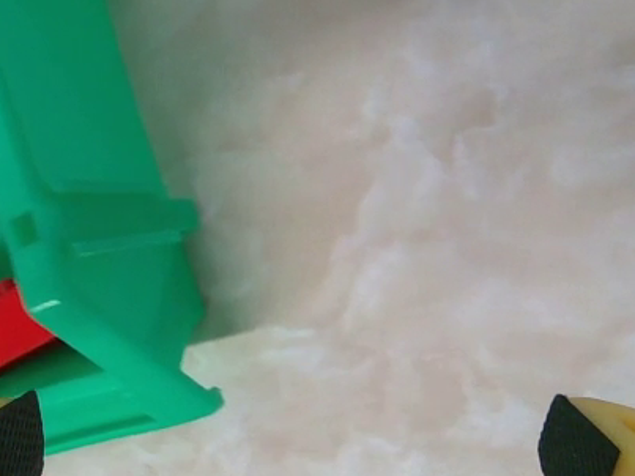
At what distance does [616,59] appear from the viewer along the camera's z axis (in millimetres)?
161

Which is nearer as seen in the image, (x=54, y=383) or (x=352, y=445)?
(x=54, y=383)

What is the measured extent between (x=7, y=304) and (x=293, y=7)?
125mm

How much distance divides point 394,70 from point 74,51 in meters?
0.092

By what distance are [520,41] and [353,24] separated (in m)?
0.047

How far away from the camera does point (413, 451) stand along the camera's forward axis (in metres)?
0.185

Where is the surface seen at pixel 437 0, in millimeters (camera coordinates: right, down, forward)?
(34, -67, 173)

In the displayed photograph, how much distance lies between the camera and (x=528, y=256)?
0.171 metres

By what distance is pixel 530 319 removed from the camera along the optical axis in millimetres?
172

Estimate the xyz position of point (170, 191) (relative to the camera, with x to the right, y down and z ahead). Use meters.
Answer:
(-0.048, -0.015, 0.202)

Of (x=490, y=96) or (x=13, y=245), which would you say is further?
(x=490, y=96)

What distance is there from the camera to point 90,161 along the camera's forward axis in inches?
6.24

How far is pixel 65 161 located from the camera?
0.480 ft

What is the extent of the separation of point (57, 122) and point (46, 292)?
0.047m

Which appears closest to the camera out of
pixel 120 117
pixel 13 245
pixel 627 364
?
pixel 13 245

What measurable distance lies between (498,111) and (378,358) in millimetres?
78

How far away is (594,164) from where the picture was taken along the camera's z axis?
0.164 m

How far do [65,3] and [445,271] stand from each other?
5.27 inches

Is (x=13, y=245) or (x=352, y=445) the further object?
(x=352, y=445)

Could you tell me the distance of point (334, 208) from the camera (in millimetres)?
186

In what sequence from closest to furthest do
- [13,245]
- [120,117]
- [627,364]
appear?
[13,245]
[627,364]
[120,117]

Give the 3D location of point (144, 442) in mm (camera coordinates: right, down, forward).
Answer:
(-59, 69, 212)

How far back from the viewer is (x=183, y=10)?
19.6 cm
